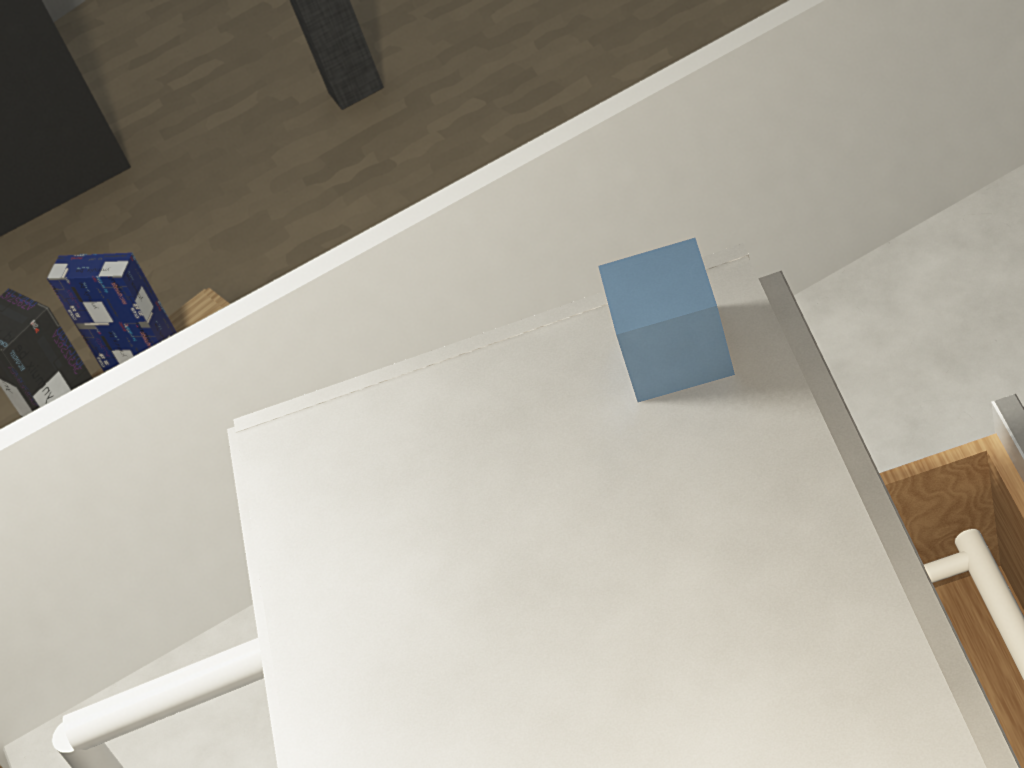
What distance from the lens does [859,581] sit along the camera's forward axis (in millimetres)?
680

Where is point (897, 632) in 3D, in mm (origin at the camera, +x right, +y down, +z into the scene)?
(134, 86, 662)

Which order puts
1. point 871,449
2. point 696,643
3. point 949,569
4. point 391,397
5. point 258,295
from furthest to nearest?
point 871,449, point 258,295, point 391,397, point 949,569, point 696,643

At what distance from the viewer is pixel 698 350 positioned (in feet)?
2.452

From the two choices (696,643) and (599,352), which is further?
(599,352)

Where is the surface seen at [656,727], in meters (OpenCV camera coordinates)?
(0.050, 0.119, 0.661)

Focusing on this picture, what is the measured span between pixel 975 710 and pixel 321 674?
0.238m

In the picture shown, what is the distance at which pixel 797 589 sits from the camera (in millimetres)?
684

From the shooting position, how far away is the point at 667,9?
3.503 m

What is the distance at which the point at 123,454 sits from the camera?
1442 mm

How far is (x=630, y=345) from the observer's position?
0.740 metres

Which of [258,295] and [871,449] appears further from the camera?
[871,449]

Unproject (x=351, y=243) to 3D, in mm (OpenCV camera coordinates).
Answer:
(-121, -106, 1441)

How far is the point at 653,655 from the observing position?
2.235 ft

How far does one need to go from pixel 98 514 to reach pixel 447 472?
0.762m

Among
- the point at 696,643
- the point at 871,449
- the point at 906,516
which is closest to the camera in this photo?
the point at 696,643

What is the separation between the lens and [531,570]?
2.365 ft

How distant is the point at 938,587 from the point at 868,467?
0.268 metres

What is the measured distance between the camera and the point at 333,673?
0.712m

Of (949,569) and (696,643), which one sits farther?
(949,569)

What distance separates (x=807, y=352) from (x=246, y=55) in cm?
311.3

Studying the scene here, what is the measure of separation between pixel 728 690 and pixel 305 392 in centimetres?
86.3

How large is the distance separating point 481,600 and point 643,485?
7.7 cm
